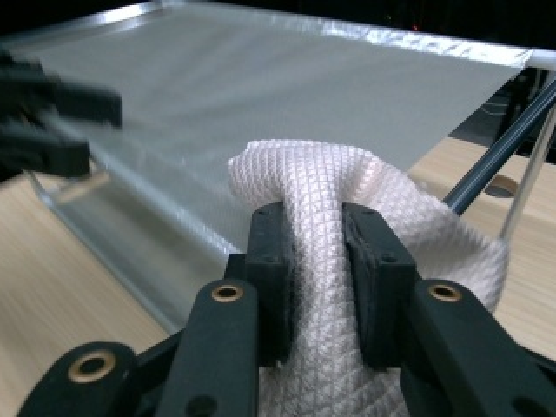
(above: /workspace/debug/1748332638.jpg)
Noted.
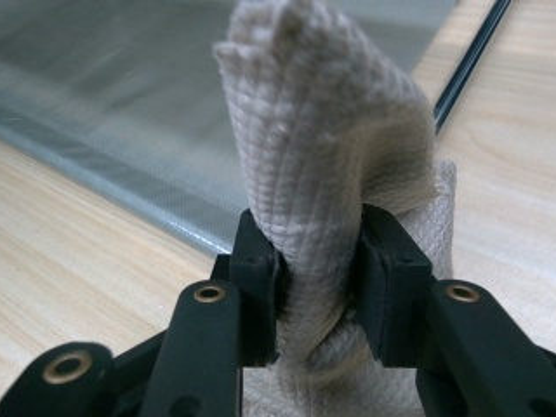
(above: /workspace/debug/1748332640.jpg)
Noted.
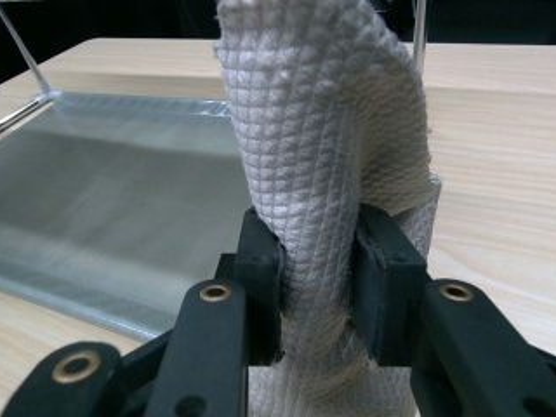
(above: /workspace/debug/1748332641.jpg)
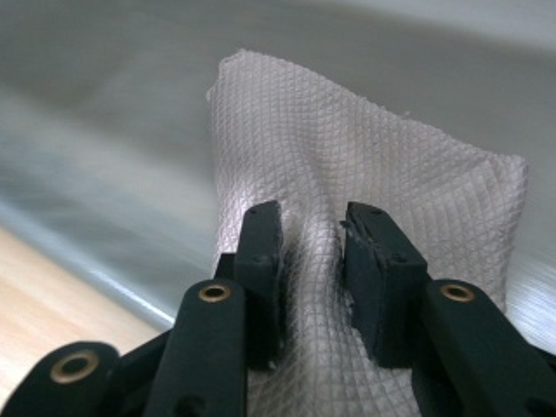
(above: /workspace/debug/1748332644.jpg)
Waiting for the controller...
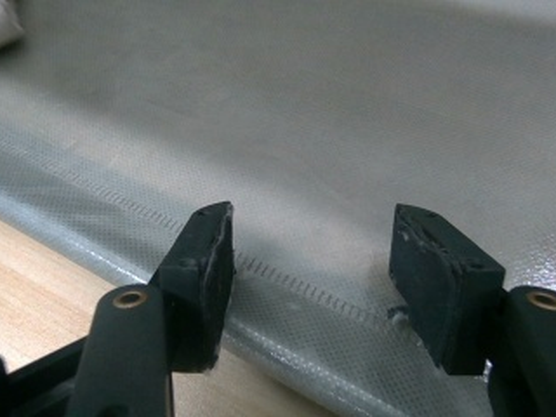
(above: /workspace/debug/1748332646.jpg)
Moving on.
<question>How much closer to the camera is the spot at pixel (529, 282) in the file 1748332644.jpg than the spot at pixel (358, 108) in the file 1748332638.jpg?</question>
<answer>11.1 centimetres.</answer>
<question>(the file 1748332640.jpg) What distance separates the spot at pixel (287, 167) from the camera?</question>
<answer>Roughly 7.3 centimetres.</answer>
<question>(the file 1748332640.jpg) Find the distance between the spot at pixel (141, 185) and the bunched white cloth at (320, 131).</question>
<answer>Roughly 14.5 centimetres.</answer>
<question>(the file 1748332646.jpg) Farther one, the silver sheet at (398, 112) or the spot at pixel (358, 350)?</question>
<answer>The silver sheet at (398, 112).</answer>
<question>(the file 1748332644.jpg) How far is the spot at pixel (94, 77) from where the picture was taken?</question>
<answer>Roughly 19.7 centimetres.</answer>
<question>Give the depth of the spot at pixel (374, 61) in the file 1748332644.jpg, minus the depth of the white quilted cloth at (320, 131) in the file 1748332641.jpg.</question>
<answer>11.4 centimetres.</answer>
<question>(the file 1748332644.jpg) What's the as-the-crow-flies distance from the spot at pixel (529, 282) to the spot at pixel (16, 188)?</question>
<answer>Roughly 19.4 centimetres.</answer>
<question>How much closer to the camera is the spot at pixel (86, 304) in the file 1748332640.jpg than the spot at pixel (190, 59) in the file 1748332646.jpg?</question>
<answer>2.4 centimetres.</answer>
